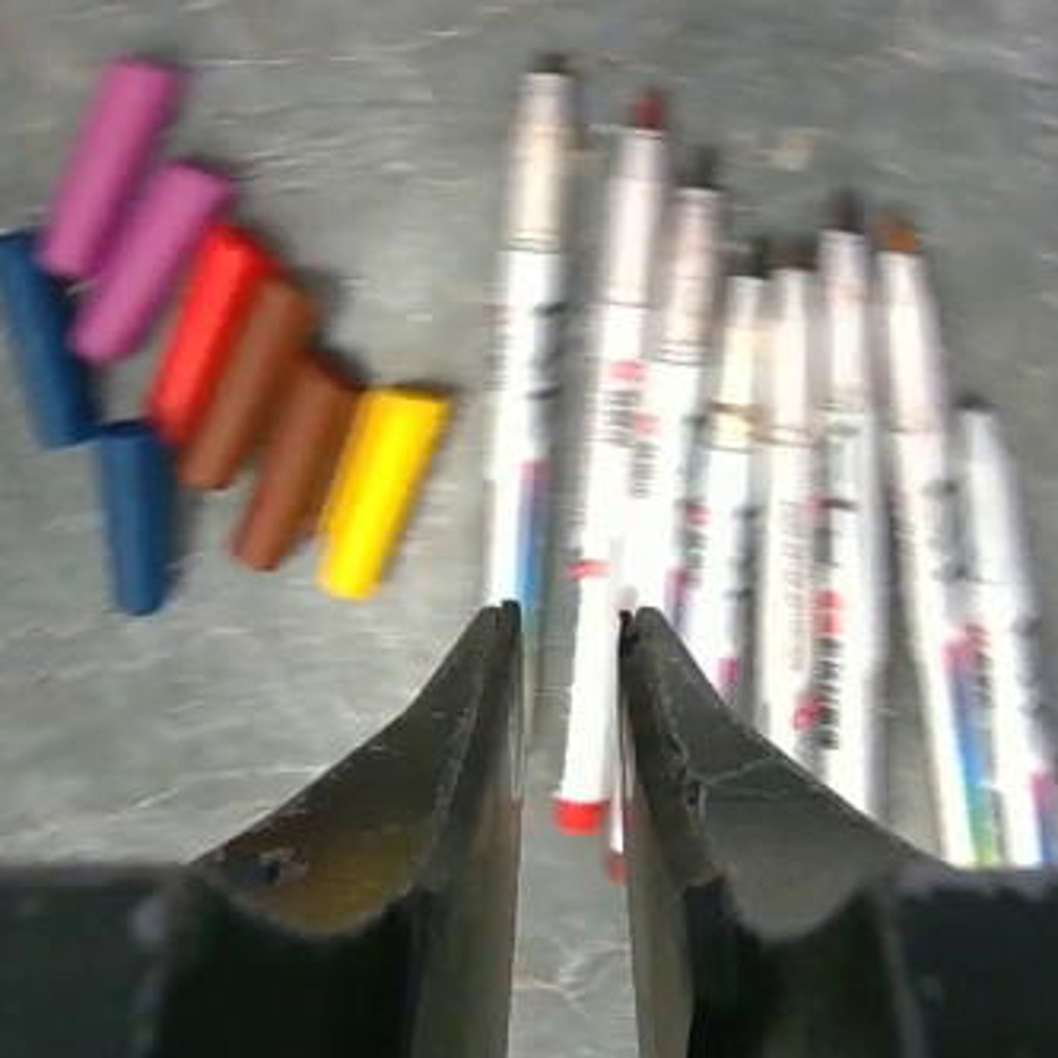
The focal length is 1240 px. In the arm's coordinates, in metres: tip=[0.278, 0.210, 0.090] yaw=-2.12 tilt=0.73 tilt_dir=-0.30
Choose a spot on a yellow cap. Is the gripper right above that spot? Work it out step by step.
Yellow cap: pixel (398, 427)
Going straight down, the gripper lands at: (656, 530)
Offset right in the picture ≈ -0.047 m
Offset up in the picture ≈ 0.017 m
Picture right, in the arm's axes = (cos(yaw), sin(yaw)) = (cos(-2.12), sin(-2.12)) = (-0.522, -0.853)
Picture up, in the arm's axes = (-sin(yaw), cos(yaw)) = (0.853, -0.522)
Move = offset right * picture right + offset up * picture up = -0.047 * (-0.522, -0.853) + 0.017 * (0.853, -0.522) = (0.039, 0.031) m
Target = tip + move = (0.278, 0.210) + (0.039, 0.031) = (0.317, 0.241) m
Distance to move = sqrt(0.039^2 + 0.031^2) = 0.050 m
Lined up (within 0.02 m)? 0.050 >= 0.02, so no
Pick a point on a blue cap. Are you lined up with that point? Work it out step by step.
Blue cap: pixel (30, 297)
Going straight down, the gripper lands at: (656, 530)
Offset right in the picture ≈ -0.118 m
Offset up in the picture ≈ 0.039 m
Picture right, in the arm's axes = (cos(yaw), sin(yaw)) = (cos(-2.12), sin(-2.12)) = (-0.522, -0.853)
Picture up, in the arm's axes = (-sin(yaw), cos(yaw)) = (0.853, -0.522)
Move = offset right * picture right + offset up * picture up = -0.118 * (-0.522, -0.853) + 0.039 * (0.853, -0.522) = (0.095, 0.080) m
Target = tip + move = (0.278, 0.210) + (0.095, 0.080) = (0.373, 0.290) m
Distance to move = sqrt(0.095^2 + 0.080^2) = 0.124 m
Lined up (within 0.02 m)? 0.124 >= 0.02, so no
